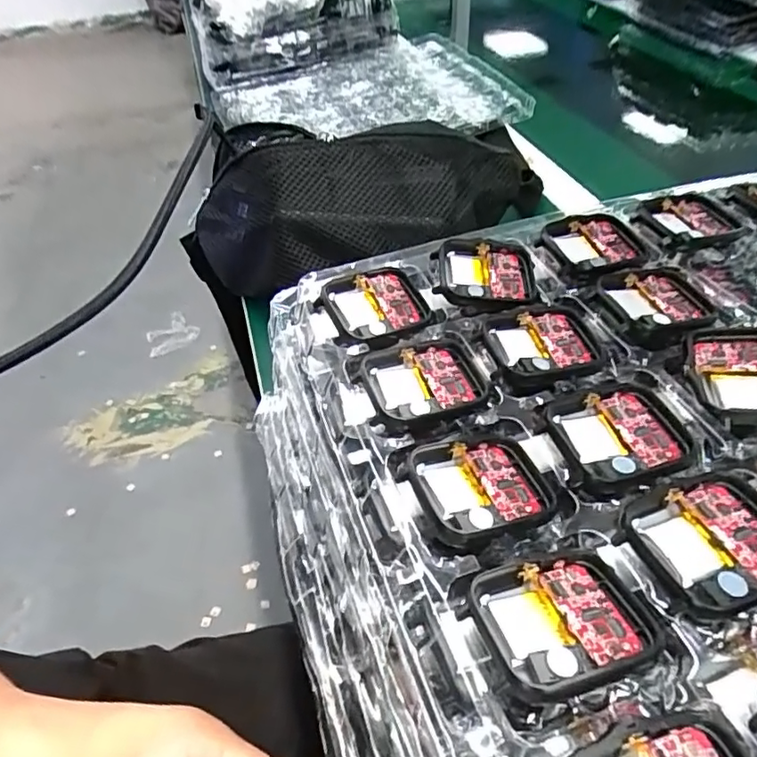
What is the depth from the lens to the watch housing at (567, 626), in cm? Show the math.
Opposite edges: (495, 661), (644, 605)
Actual size parallel to the image plane ≈ 4.3 cm
Apparent size = √((644 - 495)² + (661 - 605)²) = 159 px
Focal length ≈ 560 px
Distance from the camera = focal length · actual size / apparent size = 560 · 4.3 / 159 = 15.1 cm
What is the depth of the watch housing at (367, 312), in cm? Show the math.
Opposite edges: (330, 338), (421, 294)
Actual size parallel to the image plane ≈ 4.5 cm
Apparent size = √((421 - 330)² + (338 - 294)²) = 101 px
Distance from the camera = focal length · actual size / apparent size = 560 · 4.5 / 101 = 25.0 cm
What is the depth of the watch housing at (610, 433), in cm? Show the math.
Opposite edges: (569, 483), (688, 432)
Actual size parallel to the image plane ≈ 4.5 cm
Apparent size = √((688 - 569)² + (483 - 432)²) = 129 px
Distance from the camera = focal length · actual size / apparent size = 560 · 4.5 / 129 = 19.5 cm
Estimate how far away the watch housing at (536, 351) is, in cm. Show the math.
Opposite edges: (486, 346), (599, 346)
Actual size parallel to the image plane ≈ 4.6 cm
Apparent size = 599 - 486 = 113 px
Distance from the camera = focal length · actual size / apparent size = 560 · 4.6 / 113 = 22.8 cm
